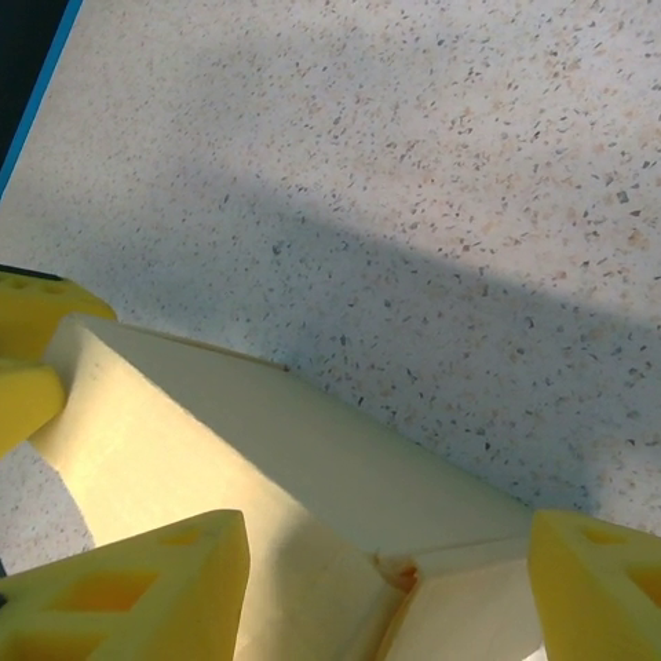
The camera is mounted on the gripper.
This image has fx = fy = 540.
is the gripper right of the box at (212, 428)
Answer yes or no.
Yes

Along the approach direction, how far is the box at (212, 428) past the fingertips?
Roughly 1.2 in ahead of the tips.

